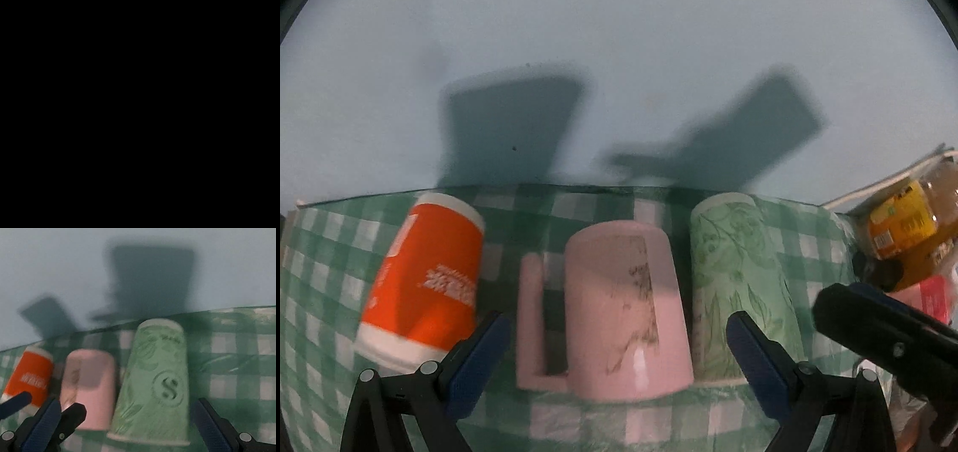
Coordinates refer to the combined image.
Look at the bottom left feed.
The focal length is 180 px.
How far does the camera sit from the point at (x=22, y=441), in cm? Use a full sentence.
From the viewpoint of this photo, the point at (x=22, y=441) is 5.7 cm away.

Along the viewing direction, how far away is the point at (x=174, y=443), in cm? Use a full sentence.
Looking through the camera, the point at (x=174, y=443) is about 12.8 cm away.

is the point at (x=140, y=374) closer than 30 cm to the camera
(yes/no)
yes

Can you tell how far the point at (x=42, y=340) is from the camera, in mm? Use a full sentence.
The camera sees the point at (x=42, y=340) at a depth of 338 mm.

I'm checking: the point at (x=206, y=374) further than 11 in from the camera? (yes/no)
no

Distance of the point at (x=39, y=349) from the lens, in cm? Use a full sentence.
The camera sees the point at (x=39, y=349) at a depth of 26.1 cm.

